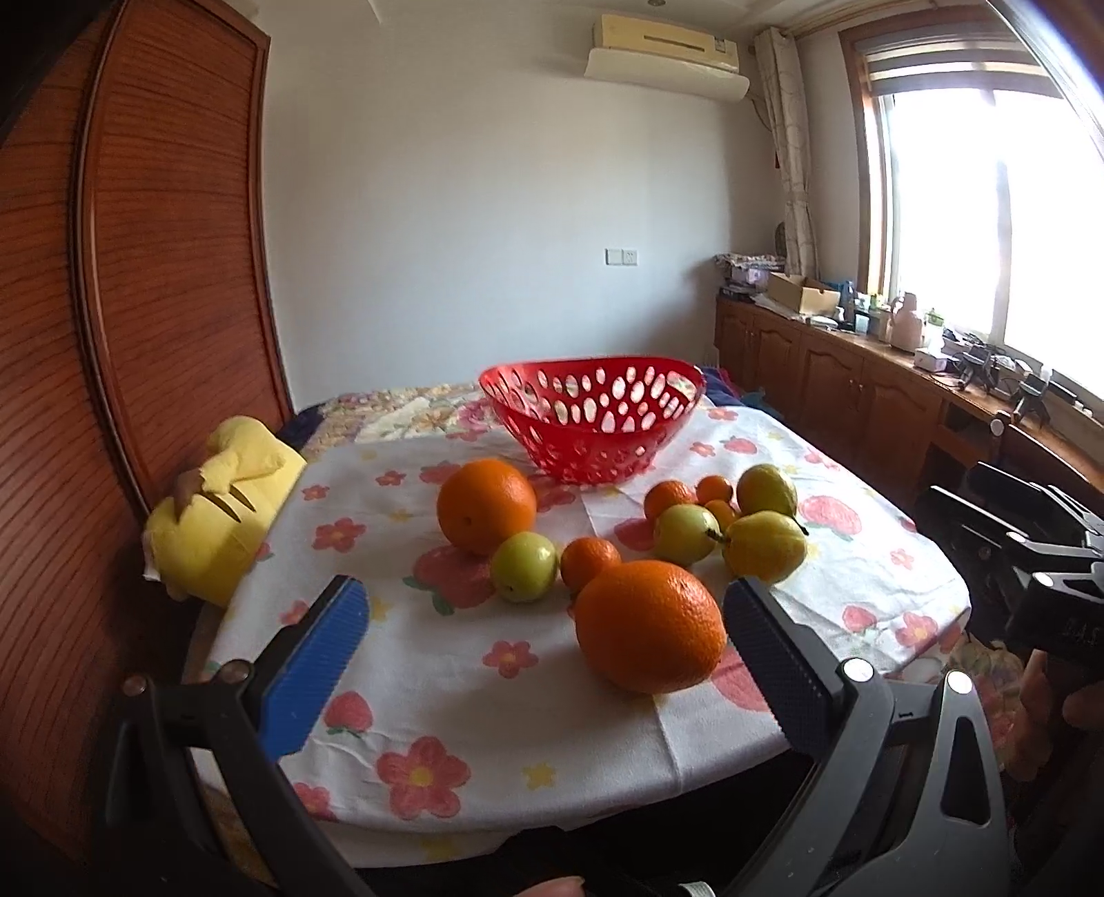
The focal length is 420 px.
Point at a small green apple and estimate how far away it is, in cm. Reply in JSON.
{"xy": [526, 562], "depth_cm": 28.9}
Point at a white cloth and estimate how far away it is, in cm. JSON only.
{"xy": [469, 726], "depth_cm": 21.3}
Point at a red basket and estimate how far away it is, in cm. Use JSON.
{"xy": [542, 400], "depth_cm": 54.3}
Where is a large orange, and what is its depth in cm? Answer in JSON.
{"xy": [649, 631], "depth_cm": 20.3}
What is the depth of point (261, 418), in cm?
103.7
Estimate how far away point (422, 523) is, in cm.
39.4
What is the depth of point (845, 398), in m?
1.347
